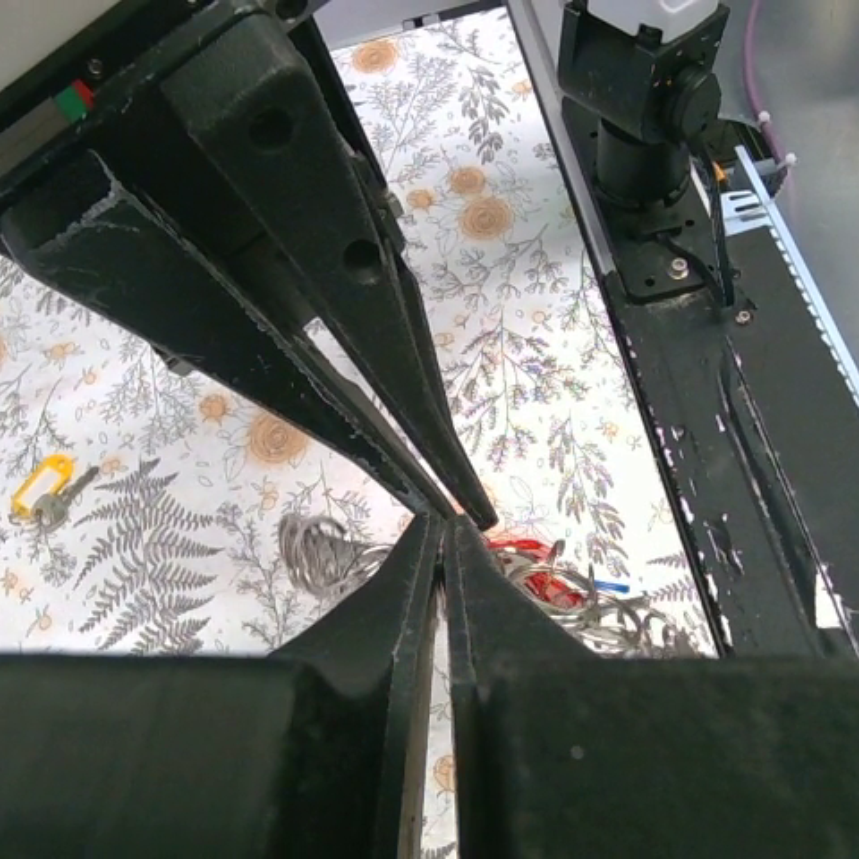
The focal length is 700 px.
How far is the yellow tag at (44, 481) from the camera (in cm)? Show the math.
Real span ≈ 5.1 cm
Opposite edges: (13, 513), (69, 457)
Span in the image = √((69 − 13)² + (513 − 457)²) = 79 px
Distance from the camera = focal length × real span ÷ span in the image = 700 × 5.1 ÷ 79 = 45.2 cm
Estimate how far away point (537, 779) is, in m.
0.033
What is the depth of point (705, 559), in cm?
39.7
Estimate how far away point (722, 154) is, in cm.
51.3
